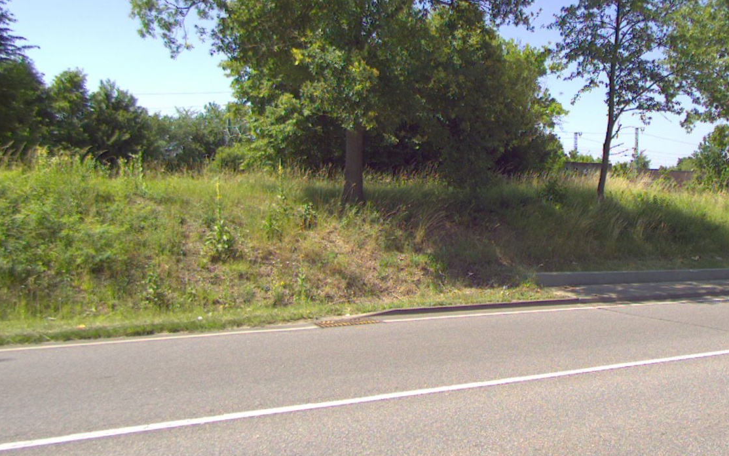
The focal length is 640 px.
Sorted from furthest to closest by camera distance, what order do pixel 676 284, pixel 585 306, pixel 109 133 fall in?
pixel 109 133
pixel 676 284
pixel 585 306

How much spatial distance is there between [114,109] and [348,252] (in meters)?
44.1

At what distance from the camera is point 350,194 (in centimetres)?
1685

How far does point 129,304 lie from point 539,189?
12824 mm

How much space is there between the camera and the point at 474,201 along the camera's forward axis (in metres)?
18.7

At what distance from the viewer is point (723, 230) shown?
67.9ft

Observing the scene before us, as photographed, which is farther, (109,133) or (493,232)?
(109,133)

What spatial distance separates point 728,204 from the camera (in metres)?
24.0

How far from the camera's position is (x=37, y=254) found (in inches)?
474

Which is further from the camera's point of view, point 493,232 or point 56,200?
point 493,232

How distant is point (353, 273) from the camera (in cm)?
1416

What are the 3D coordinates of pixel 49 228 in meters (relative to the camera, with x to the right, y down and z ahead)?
(-5.76, 0.01, 12.46)

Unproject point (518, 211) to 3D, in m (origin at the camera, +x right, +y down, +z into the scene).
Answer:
(4.59, -0.47, 18.79)

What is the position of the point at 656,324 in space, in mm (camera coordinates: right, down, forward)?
(4497, 1433, 9561)

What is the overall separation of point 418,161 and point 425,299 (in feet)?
58.0

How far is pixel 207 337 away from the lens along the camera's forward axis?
8406 mm

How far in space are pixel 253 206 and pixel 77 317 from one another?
238 inches

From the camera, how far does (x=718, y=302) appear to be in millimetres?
12326

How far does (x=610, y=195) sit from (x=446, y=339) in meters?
12.8

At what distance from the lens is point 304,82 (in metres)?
13.5

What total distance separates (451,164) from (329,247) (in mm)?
4281

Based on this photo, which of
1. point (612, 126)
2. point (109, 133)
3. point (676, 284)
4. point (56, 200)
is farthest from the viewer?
point (109, 133)

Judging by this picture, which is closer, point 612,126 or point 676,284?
point 676,284
